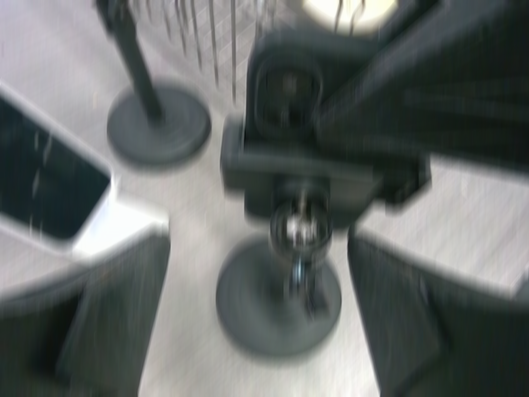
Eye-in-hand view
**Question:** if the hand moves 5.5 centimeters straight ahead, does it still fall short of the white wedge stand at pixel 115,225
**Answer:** yes

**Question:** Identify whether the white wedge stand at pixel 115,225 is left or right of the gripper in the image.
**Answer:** left

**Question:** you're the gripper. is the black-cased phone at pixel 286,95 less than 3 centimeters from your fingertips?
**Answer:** no

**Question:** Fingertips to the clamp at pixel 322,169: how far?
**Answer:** 4.4 centimeters

